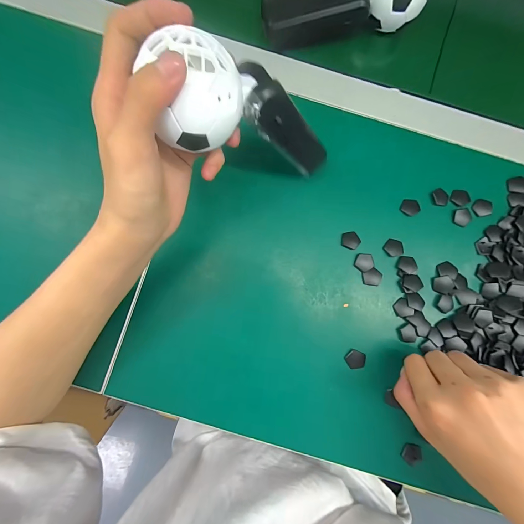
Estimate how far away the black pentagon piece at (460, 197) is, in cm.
27.7
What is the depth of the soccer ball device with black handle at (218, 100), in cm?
19.3
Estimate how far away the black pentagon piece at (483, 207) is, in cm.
27.6
